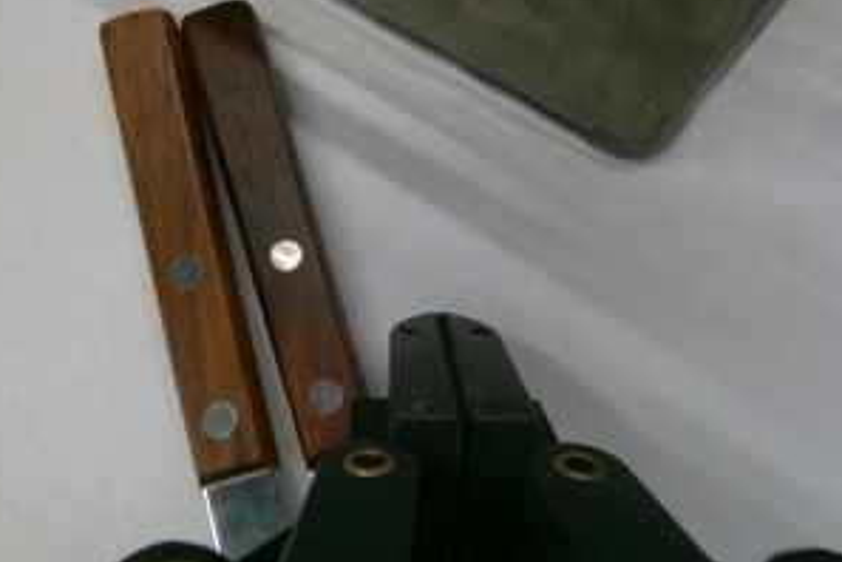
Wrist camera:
Q1. I want to know how far the handle at (228, 427) is from the camera.
[a] 10 cm
[b] 16 cm
A1. [a]

Q2. Would the handle at (228, 427) make it through a 3 cm-wide passage?
[a] Yes
[b] No
A2. [a]

